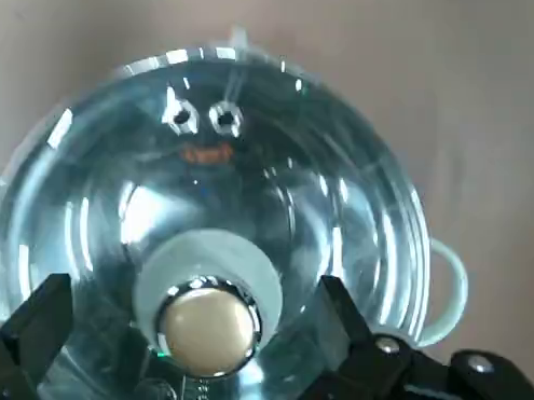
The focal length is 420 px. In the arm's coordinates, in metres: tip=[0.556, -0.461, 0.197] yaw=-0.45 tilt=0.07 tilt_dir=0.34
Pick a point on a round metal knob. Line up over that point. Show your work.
Round metal knob: pixel (209, 329)
Spot straight below the gripper: (197, 282)
Error right in the picture ≈ 0.004 m
Error up in the picture ≈ -0.016 m
Picture right, in the arm's axes = (cos(yaw), sin(yaw)) = (cos(-0.45), sin(-0.45)) = (0.900, -0.435)
Picture up, in the arm's axes = (-sin(yaw), cos(yaw)) = (0.435, 0.900)
Move = error right × picture right + error up × picture up = 0.004 × (0.900, -0.435) + (-0.016) × (0.435, 0.900) = (-0.003, -0.016) m
Target = tip + move = (0.556, -0.461) + (-0.003, -0.016) = (0.553, -0.477) m
Distance to move = √((-0.003)² + (-0.016)²) = 0.016 m
Already lined up (within 0.02 m)? 0.016 < 0.02, so yes
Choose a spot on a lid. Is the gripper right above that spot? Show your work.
Lid: pixel (197, 190)
Spot straight below the gripper: (197, 282)
Error right in the picture ≈ -0.002 m
Error up in the picture ≈ 0.019 m
Picture right, in the arm's axes = (cos(yaw), sin(yaw)) = (cos(-0.45), sin(-0.45)) = (0.900, -0.435)
Picture up, in the arm's axes = (-sin(yaw), cos(yaw)) = (0.435, 0.900)
Move = error right × picture right + error up × picture up = -0.002 × (0.900, -0.435) + 0.019 × (0.435, 0.900) = (0.006, 0.018) m
Target = tip + move = (0.556, -0.461) + (0.006, 0.018) = (0.562, -0.443) m
Distance to move = √(0.006² + 0.018²) = 0.019 m
Lined up (within 0.02 m)? 0.019 < 0.02, so yes
